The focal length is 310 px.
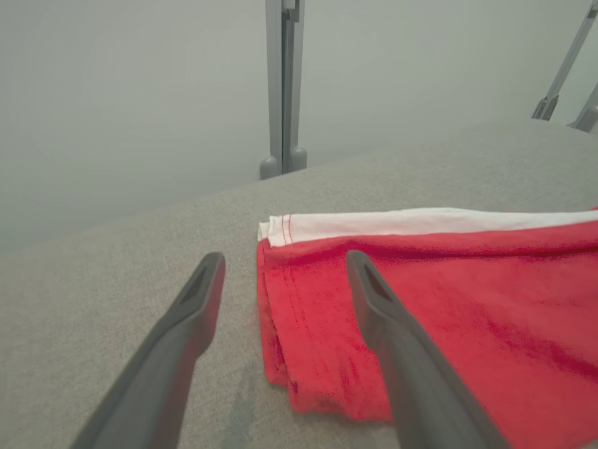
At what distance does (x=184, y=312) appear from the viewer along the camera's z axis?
0.078 meters

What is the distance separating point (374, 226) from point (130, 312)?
17.4cm

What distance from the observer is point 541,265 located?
0.648 ft

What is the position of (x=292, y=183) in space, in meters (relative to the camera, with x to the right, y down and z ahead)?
(-0.007, -0.044, 0.329)

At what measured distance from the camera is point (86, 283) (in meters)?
0.212

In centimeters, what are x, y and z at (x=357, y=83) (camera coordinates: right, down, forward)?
(12.2, -29.5, 65.3)

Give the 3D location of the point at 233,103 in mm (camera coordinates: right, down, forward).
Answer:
(-113, -210, 537)

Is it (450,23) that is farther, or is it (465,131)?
(450,23)

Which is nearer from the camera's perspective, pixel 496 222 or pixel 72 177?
pixel 496 222

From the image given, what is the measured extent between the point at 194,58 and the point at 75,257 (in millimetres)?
359

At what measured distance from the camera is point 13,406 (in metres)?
0.142

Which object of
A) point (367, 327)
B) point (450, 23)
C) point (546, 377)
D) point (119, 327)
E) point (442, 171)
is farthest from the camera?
point (450, 23)

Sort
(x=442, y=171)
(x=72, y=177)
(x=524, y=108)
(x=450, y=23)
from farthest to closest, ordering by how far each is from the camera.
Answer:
(x=524, y=108) → (x=450, y=23) → (x=72, y=177) → (x=442, y=171)

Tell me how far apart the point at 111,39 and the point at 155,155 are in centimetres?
17.2

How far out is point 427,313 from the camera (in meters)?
0.176

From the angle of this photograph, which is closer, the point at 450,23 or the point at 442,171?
the point at 442,171

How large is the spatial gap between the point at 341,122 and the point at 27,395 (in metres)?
0.674

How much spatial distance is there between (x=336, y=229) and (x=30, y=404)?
204 millimetres

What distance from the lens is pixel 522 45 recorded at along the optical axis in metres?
0.840

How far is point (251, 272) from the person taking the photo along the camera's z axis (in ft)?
0.708

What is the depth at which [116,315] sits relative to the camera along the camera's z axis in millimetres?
188

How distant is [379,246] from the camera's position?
0.687ft

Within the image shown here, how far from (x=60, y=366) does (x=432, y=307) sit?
215mm
